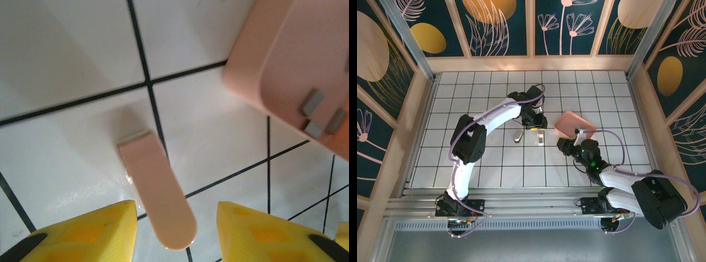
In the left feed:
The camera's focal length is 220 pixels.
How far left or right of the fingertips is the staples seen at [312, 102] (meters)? 0.13 meters right, more or less.
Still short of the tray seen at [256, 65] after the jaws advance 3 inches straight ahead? Nope.
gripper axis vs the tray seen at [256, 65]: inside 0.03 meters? Nope.
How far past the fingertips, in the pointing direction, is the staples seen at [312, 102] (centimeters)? Something like 12 centimeters.
